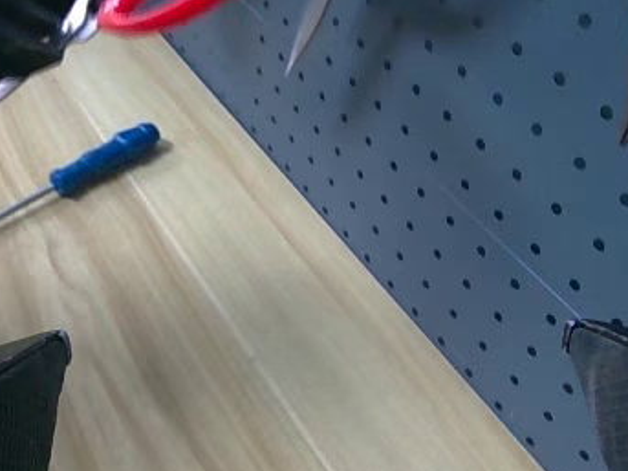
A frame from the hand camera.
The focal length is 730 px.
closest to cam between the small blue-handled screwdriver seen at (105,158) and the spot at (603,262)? the spot at (603,262)
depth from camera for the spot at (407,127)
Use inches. 14.7 inches
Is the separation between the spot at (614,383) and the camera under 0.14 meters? yes
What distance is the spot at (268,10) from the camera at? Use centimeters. 46.0 centimeters
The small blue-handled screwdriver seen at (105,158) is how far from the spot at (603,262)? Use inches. 12.9 inches
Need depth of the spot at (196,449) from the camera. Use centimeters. 34.9 centimeters
